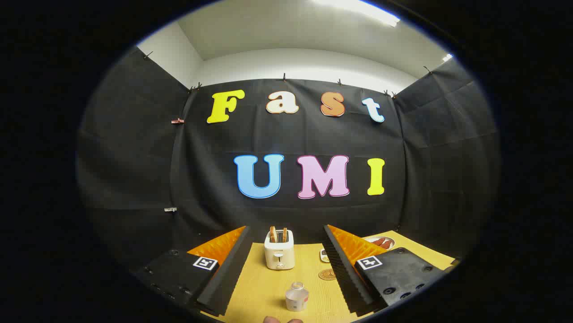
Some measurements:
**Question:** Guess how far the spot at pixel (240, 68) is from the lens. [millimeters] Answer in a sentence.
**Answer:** Along the camera's viewing axis, the spot at pixel (240, 68) is 1054 millimeters out.

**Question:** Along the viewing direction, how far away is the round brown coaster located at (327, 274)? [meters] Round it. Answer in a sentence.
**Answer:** The round brown coaster located at (327, 274) lies at roughly 0.41 meters from the camera.

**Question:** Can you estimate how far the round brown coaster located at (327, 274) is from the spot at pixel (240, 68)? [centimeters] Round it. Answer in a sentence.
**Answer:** The 3D distance between the spot at pixel (240, 68) and the round brown coaster located at (327, 274) comes to 183 centimeters.

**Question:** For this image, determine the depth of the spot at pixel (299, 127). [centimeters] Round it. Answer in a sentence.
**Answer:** The range from the camera to the spot at pixel (299, 127) is 95 centimeters.

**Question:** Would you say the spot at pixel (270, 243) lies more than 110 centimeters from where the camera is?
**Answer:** no

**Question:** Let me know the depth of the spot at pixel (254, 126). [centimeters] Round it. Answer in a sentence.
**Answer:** The spot at pixel (254, 126) sits 93 centimeters from the camera.

